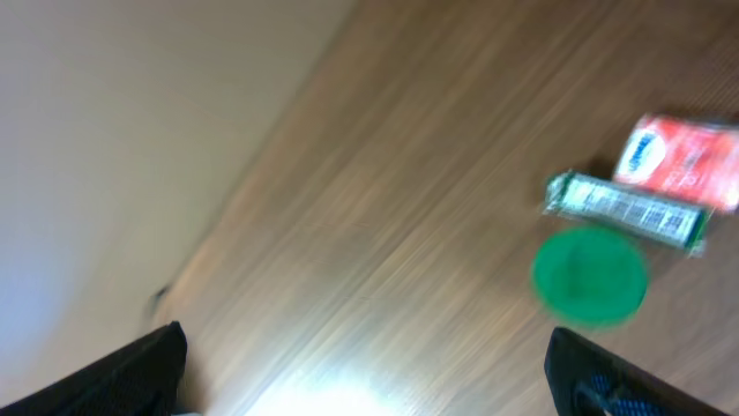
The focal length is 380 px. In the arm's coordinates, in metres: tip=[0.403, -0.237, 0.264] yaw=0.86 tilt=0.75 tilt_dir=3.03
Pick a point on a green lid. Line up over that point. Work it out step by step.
Green lid: at (591, 281)
Going straight down, the gripper lands at: (510, 294)
Gap right in the picture ≈ 0.063 m
Gap up in the picture ≈ 0.012 m
Picture right, in the arm's axes = (cos(yaw), sin(yaw)) = (cos(0.86), sin(0.86)) = (0.652, 0.758)
Picture up, in the arm's axes = (-sin(yaw), cos(yaw)) = (-0.758, 0.652)
Move = gap right × picture right + gap up × picture up = 0.063 × (0.652, 0.758) + 0.012 × (-0.758, 0.652) = (0.032, 0.056) m
Target = tip + move = (0.403, -0.237) + (0.032, 0.056) = (0.435, -0.181) m
Length of the move = √(0.032² + 0.056²) = 0.064 m
Lined up before moving (within 0.02 m)? 0.064 ≥ 0.02, so no
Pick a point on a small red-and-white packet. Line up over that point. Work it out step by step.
Small red-and-white packet: at (678, 163)
Going straight down, the gripper lands at: (510, 294)
Gap right in the picture ≈ 0.125 m
Gap up in the picture ≈ 0.098 m
Picture right, in the arm's axes = (cos(yaw), sin(yaw)) = (cos(0.86), sin(0.86)) = (0.652, 0.758)
Picture up, in the arm's axes = (-sin(yaw), cos(yaw)) = (-0.758, 0.652)
Move = gap right × picture right + gap up × picture up = 0.125 × (0.652, 0.758) + 0.098 × (-0.758, 0.652) = (0.007, 0.159) m
Target = tip + move = (0.403, -0.237) + (0.007, 0.159) = (0.410, -0.078) m
Length of the move = √(0.007² + 0.159²) = 0.159 m
Lined up before moving (within 0.02 m)? 0.159 ≥ 0.02, so no
